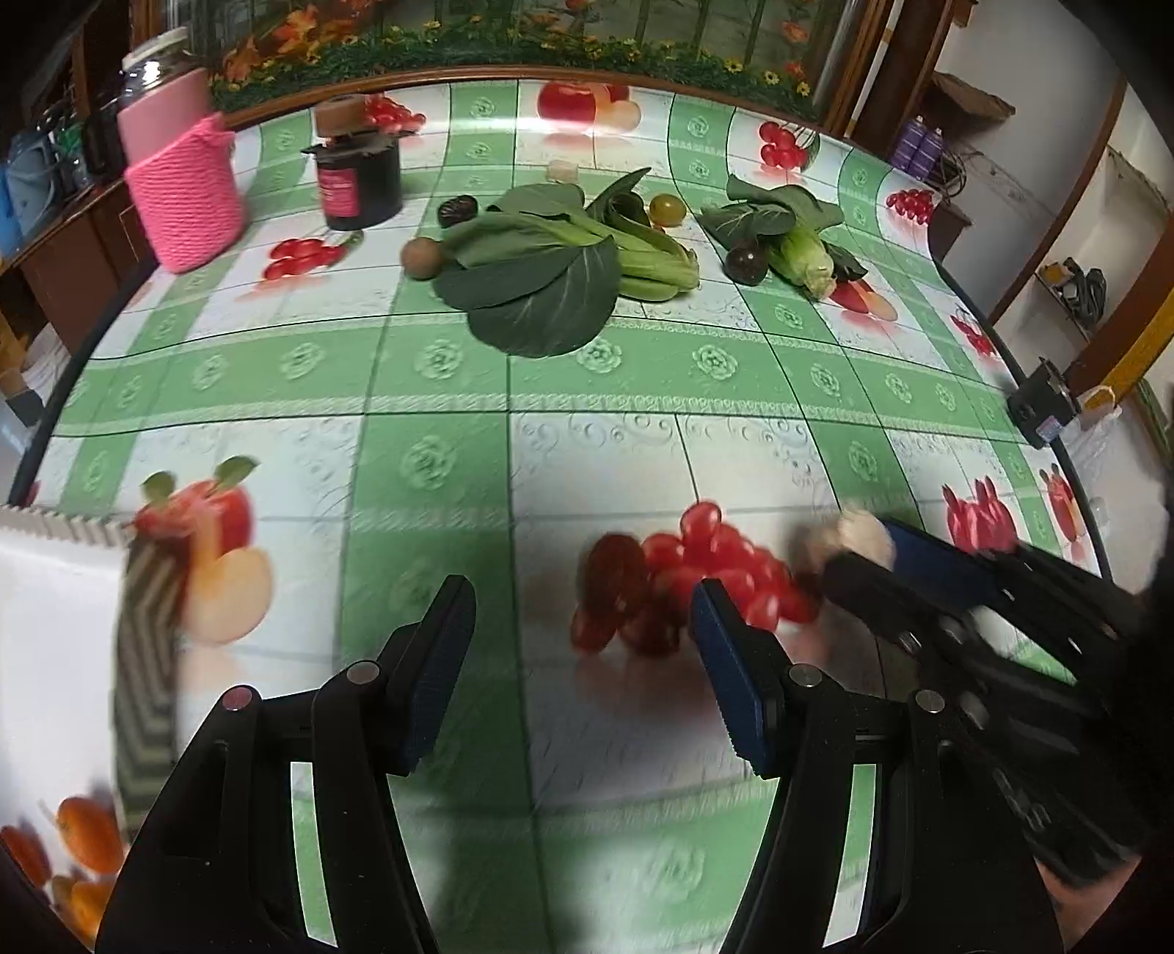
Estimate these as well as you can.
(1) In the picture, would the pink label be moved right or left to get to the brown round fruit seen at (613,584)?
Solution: right
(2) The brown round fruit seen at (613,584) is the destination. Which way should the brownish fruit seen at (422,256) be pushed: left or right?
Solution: right
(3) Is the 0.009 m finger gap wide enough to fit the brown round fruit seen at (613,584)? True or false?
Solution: false
